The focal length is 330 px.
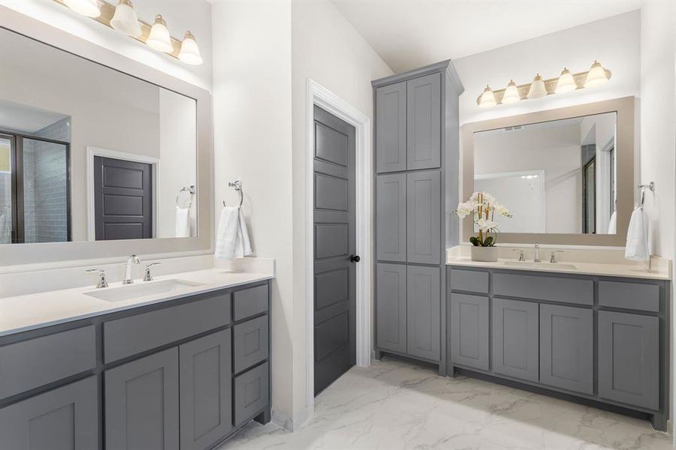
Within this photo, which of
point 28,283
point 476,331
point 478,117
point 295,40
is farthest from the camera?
point 478,117

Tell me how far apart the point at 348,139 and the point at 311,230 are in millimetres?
1000

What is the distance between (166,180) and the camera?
2.04 meters

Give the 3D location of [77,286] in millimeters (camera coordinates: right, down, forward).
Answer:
(-1306, 311, 1634)

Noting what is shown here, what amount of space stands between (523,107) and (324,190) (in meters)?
1.96

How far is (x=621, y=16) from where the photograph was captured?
8.19ft

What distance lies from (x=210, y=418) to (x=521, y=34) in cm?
359

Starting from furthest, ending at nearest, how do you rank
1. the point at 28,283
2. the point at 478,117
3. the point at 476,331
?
the point at 478,117, the point at 476,331, the point at 28,283

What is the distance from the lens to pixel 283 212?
78.1 inches

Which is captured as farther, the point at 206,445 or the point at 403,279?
the point at 403,279

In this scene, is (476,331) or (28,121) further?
(476,331)

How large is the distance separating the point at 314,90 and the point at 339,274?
1.36 metres

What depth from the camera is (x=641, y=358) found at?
6.44 feet

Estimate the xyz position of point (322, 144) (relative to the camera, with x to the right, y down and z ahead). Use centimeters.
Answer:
(-11, -59, 237)

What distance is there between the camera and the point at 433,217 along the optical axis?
2.66 meters

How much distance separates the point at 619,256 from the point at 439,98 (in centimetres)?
183

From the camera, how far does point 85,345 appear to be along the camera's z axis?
3.86 feet

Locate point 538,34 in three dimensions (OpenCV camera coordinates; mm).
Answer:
(1703, -1626, 2770)

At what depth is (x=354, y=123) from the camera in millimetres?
2748

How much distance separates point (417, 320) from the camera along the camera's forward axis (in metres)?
2.73

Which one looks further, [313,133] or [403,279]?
[403,279]

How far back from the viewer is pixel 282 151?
199cm

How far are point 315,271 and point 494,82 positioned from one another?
2.41m
